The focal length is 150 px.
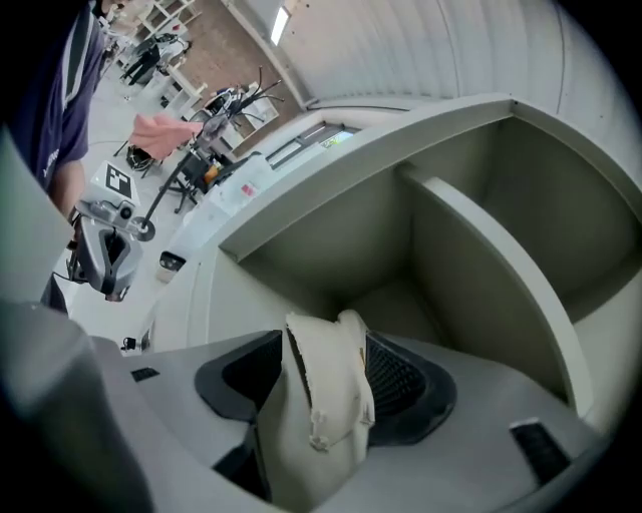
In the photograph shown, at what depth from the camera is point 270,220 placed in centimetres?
11.8

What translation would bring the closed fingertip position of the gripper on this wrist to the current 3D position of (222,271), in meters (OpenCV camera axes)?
(-0.078, -0.041, 0.008)

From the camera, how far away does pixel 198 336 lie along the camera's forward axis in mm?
85

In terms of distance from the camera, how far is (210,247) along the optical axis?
0.419 feet

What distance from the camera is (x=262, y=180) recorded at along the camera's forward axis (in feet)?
3.476

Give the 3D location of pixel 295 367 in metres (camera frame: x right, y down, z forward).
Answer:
(-0.026, 0.107, 0.127)

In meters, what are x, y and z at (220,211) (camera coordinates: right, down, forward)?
(-0.820, -0.363, 1.055)

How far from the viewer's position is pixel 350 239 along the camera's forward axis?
0.216 meters

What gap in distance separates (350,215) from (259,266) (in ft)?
0.413

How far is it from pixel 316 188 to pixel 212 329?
0.126 m

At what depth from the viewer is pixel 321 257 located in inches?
8.79

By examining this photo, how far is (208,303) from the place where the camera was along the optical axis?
9.1 cm

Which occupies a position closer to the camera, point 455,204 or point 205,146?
point 455,204

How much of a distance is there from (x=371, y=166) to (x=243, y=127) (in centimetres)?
452.5

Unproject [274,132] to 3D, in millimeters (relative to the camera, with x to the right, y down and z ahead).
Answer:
(-1131, -2944, 2891)

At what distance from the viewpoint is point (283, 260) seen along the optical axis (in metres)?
0.201

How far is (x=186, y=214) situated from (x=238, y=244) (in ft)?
5.062

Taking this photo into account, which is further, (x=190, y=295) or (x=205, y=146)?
(x=205, y=146)

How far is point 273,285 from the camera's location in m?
0.176

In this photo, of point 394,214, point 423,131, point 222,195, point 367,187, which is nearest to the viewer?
point 423,131

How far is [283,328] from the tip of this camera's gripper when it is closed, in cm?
6.0

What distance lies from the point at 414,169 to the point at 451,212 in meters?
0.064

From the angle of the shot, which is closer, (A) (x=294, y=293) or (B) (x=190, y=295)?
(B) (x=190, y=295)

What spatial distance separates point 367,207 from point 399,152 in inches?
3.30

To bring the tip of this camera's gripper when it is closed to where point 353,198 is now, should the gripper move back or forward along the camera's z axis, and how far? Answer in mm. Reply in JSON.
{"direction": "forward", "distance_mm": 59}

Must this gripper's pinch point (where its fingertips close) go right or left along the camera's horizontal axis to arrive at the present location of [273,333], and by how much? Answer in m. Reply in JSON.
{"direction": "left", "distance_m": 0.024}

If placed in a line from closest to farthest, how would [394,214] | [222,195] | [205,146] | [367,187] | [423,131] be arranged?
[423,131] < [367,187] < [394,214] < [205,146] < [222,195]
